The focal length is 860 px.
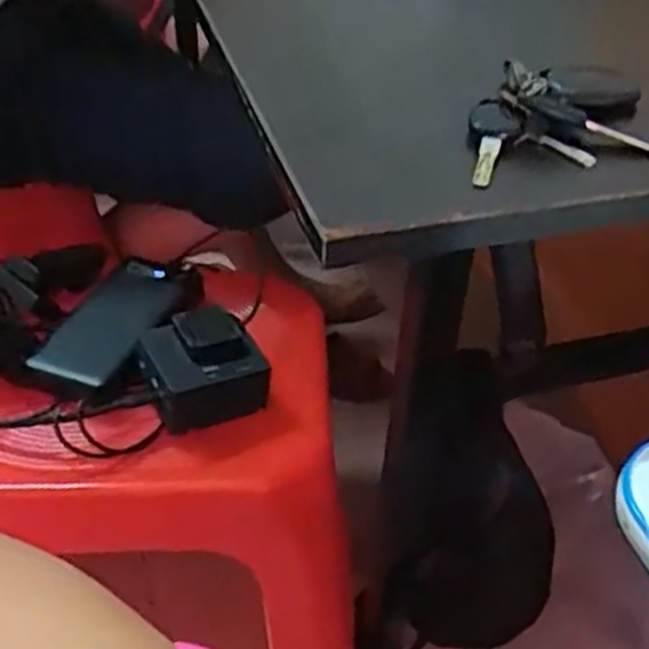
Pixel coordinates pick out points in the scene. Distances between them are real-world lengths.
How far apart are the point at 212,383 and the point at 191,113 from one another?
0.376m

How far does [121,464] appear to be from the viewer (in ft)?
2.039

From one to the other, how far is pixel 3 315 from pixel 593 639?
22.54 inches

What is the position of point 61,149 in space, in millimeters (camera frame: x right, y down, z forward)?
(-263, -175, 913)

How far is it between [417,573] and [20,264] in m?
0.445

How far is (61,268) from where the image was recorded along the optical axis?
0.750 meters

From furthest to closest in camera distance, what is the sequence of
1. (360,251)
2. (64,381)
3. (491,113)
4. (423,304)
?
(64,381)
(423,304)
(491,113)
(360,251)

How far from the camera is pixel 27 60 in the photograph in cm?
83.2

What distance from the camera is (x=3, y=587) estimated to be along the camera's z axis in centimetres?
26.5

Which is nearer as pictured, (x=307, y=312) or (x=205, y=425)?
(x=205, y=425)

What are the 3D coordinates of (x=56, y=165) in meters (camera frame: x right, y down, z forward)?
(-0.274, -0.162, 0.929)

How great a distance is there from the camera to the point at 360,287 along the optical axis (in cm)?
149.6

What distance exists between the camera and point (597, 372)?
2.144 feet

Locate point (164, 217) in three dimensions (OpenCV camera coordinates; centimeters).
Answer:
(-16.5, -11.0, 92.9)

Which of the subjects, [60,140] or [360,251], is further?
[60,140]

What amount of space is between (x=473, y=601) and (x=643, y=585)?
152 millimetres

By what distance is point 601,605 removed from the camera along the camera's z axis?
0.748 metres

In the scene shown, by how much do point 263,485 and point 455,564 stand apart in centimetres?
24.2

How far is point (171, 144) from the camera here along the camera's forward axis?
92.4 cm

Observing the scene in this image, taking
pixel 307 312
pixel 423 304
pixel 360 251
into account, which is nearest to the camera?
pixel 360 251

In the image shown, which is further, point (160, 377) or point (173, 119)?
point (173, 119)

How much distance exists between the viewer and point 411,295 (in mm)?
596

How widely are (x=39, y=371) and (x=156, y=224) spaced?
297 millimetres
